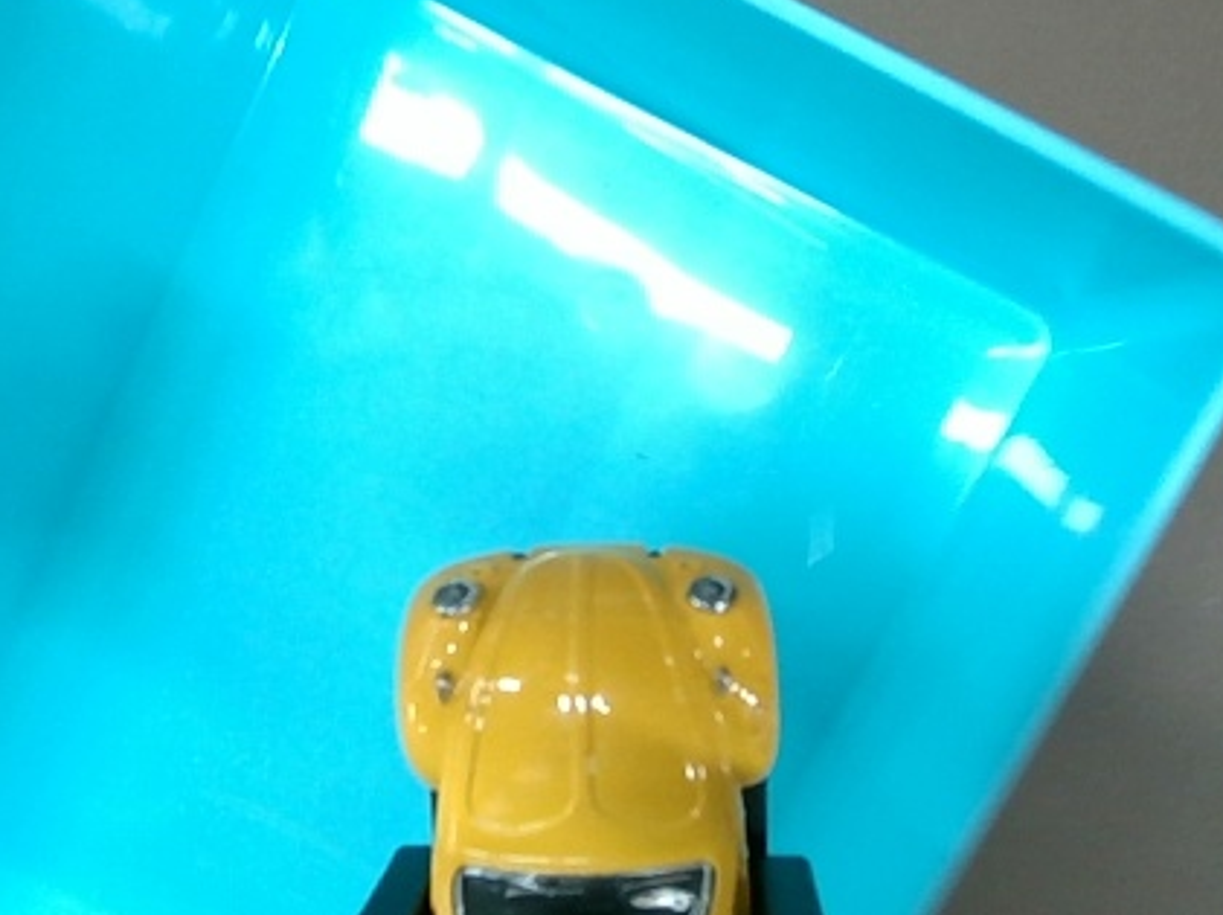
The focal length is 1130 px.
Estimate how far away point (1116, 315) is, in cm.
25.3
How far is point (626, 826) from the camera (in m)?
0.129
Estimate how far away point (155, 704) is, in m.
0.325
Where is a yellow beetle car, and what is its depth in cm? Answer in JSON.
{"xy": [588, 689], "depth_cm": 13.1}
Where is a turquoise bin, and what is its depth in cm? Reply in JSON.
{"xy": [355, 213], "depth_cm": 30.4}
